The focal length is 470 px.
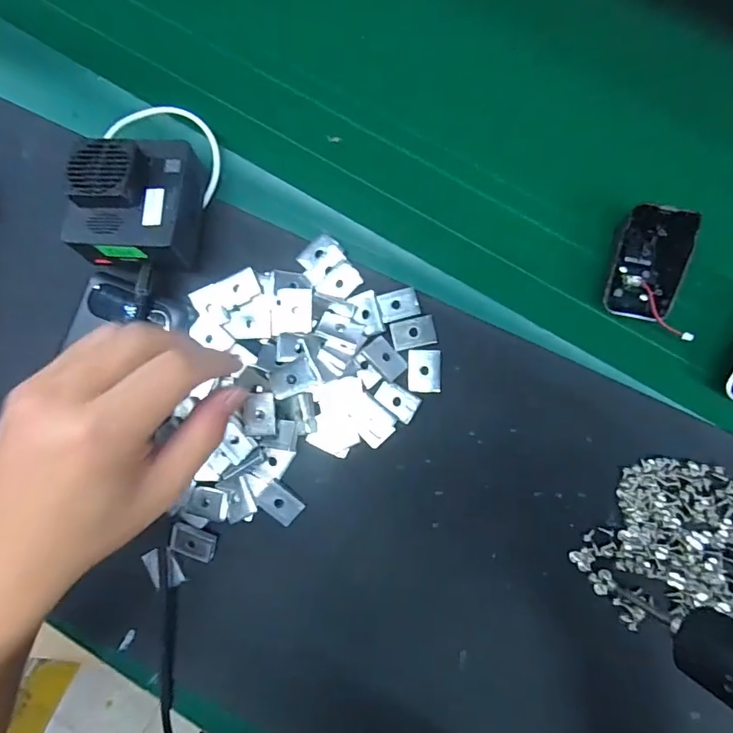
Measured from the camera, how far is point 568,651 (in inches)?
11.78

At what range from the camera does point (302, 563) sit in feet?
1.02

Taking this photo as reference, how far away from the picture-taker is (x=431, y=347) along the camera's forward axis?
0.31 m

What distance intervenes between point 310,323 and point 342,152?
0.439 ft

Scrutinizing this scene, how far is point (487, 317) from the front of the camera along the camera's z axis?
0.31m

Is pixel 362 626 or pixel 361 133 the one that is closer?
pixel 362 626

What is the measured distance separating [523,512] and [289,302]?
0.674 feet

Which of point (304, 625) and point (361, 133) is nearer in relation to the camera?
point (304, 625)

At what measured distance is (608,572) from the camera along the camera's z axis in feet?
0.97

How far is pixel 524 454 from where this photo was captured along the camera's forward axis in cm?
30.7

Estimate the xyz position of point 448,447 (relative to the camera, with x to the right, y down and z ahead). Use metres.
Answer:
(0.055, 0.054, 0.309)

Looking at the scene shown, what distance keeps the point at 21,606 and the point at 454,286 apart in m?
0.28

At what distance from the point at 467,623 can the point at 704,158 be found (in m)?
0.53

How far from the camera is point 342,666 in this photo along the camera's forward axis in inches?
11.97

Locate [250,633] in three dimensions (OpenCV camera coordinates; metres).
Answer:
(-0.077, 0.178, 0.314)

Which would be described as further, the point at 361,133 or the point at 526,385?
the point at 361,133

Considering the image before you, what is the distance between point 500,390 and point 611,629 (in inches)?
6.51

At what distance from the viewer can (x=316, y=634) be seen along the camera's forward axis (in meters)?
0.31

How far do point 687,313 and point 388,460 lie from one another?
9.04 inches

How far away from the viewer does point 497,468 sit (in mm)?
307

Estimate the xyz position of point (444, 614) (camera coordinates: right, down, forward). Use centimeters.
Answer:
(5.0, 16.0, 30.3)
